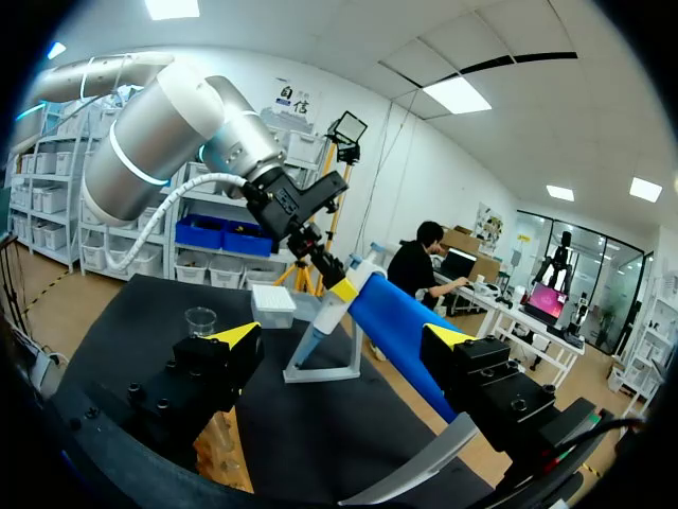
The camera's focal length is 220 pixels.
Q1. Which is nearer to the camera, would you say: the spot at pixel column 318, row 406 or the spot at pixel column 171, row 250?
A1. spot at pixel column 318, row 406

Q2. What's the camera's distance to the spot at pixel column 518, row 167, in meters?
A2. 2.82

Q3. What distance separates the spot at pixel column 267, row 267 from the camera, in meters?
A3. 2.25

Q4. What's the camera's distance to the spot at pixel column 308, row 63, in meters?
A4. 1.85

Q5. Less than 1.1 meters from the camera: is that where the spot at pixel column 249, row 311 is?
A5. Yes.

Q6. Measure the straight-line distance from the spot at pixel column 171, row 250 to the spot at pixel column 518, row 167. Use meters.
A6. 4.92

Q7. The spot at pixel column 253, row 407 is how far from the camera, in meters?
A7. 0.29

